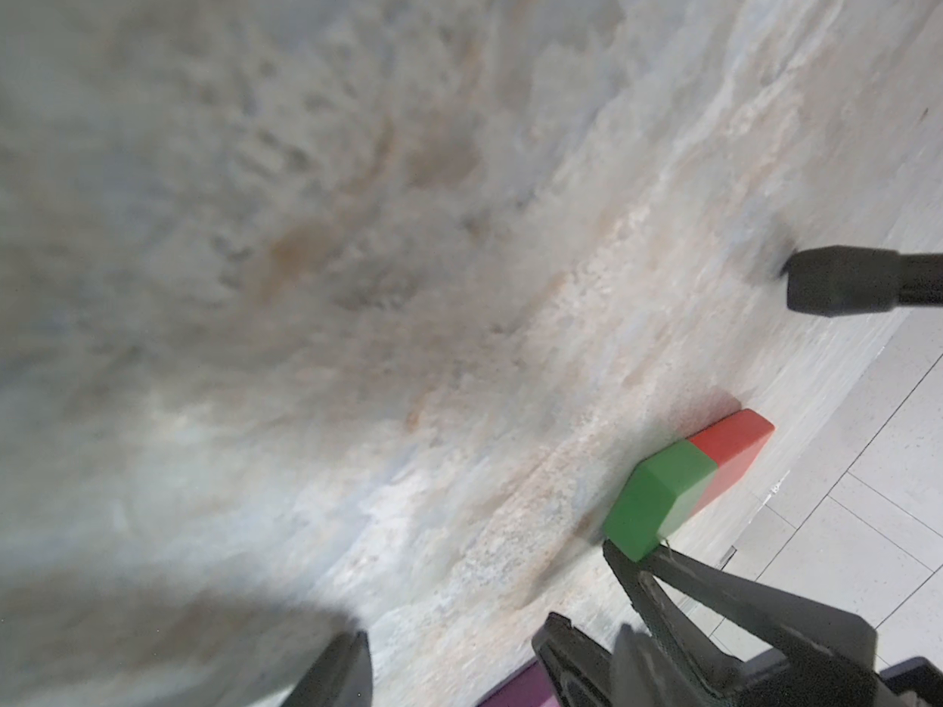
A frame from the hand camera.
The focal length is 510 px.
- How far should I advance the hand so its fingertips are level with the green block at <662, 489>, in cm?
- ~5.9 centimetres.
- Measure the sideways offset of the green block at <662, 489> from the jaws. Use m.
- Right 0.051 metres.
